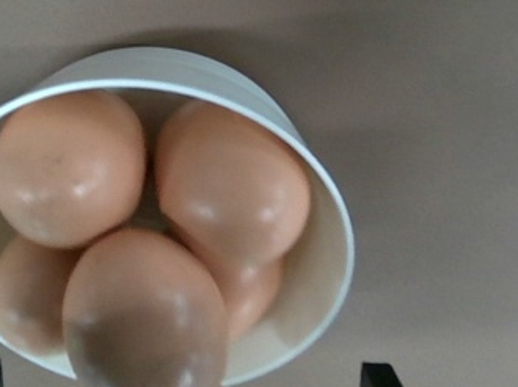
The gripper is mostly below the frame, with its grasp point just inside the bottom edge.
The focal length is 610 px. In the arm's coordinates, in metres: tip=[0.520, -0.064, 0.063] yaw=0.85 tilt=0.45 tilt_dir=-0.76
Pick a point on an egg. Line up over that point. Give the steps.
Egg: pixel (145, 326)
Going straight down, the gripper lands at: (186, 373)
Offset right in the picture ≈ -0.009 m
Offset up in the picture ≈ 0.023 m
Picture right, in the arm's axes = (cos(yaw), sin(yaw)) = (cos(0.85), sin(0.85)) = (0.660, 0.751)
Picture up, in the arm's axes = (-sin(yaw), cos(yaw)) = (-0.751, 0.660)
Move = offset right × picture right + offset up × picture up = -0.009 × (0.660, 0.751) + 0.023 × (-0.751, 0.660) = (-0.023, 0.008) m
Target = tip + move = (0.520, -0.064) + (-0.023, 0.008) = (0.497, -0.056) m
Distance to move = √((-0.023)² + 0.008²) = 0.024 m
Lined up before the move (within 0.02 m)? 0.024 ≥ 0.02, so no
